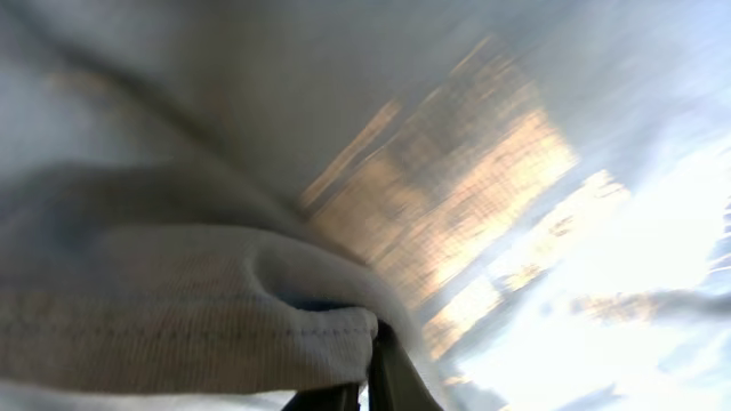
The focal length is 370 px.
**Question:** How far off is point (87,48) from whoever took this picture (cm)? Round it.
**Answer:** 8 cm.

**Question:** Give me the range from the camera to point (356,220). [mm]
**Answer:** I'd estimate 102 mm.

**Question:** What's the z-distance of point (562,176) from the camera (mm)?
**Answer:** 108 mm, roughly.

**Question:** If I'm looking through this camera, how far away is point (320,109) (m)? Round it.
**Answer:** Its depth is about 0.09 m.

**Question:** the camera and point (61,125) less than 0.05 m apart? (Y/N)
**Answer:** N

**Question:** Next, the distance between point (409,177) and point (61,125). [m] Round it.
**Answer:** Roughly 0.09 m in a straight line.

